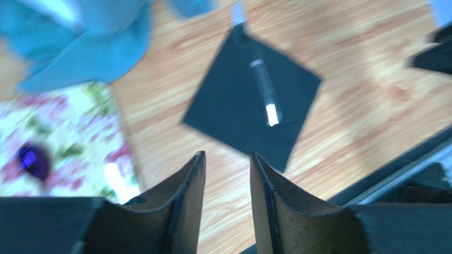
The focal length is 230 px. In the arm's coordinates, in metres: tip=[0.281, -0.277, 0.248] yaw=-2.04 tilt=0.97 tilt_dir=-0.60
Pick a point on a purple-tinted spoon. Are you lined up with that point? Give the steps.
Purple-tinted spoon: pixel (29, 157)
Spot straight below the gripper: (200, 152)
Offset right in the image ≈ -0.243 m
Offset up in the image ≈ -0.011 m
Image right, in the arm's axes = (cos(yaw), sin(yaw)) = (cos(-2.04), sin(-2.04)) = (-0.452, -0.892)
Image up, in the arm's axes = (-sin(yaw), cos(yaw)) = (0.892, -0.452)
Move = offset right · image right + offset up · image up = -0.243 · (-0.452, -0.892) + (-0.011) · (0.892, -0.452) = (0.100, 0.222) m
New position = tip + move = (0.281, -0.277) + (0.100, 0.222) = (0.381, -0.055) m
Distance to move = √(0.100² + 0.222²) = 0.243 m
Lined up (within 0.02 m)? 0.243 ≥ 0.02, so no
